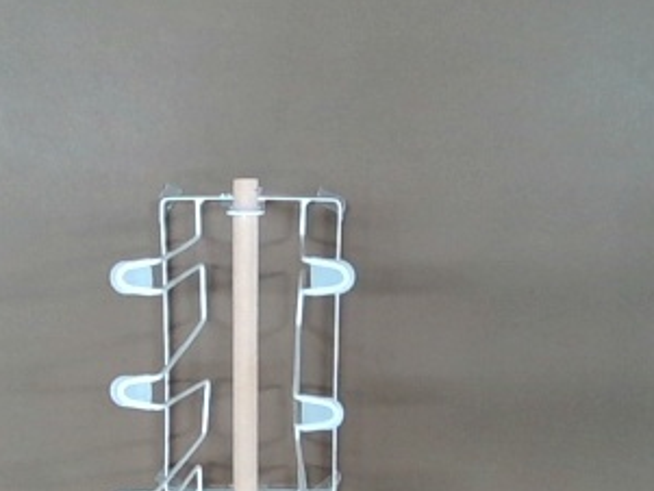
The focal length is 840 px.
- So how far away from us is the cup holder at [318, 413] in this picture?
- I'd estimate 479 mm.
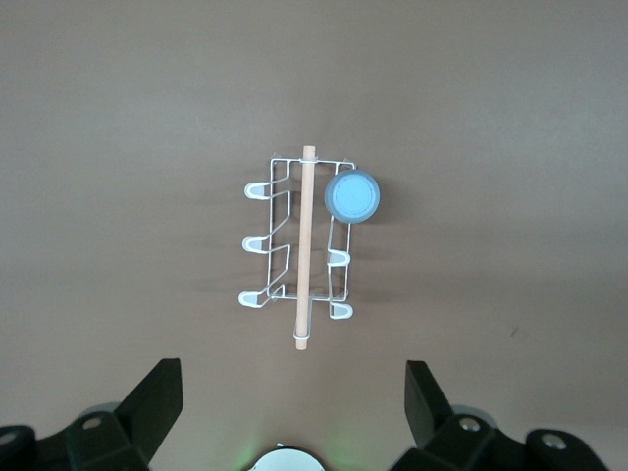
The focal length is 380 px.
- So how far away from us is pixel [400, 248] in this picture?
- I'd estimate 629 mm.
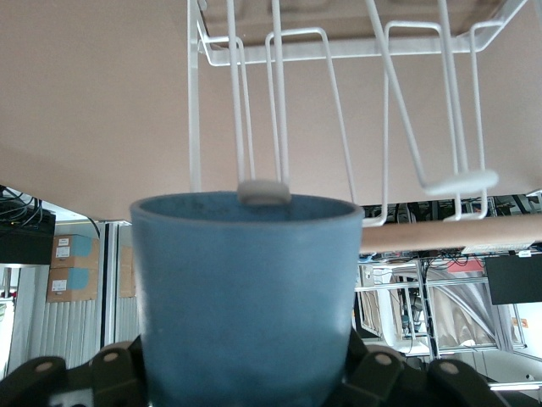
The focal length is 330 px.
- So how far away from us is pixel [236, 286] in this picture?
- I'd estimate 85 mm.
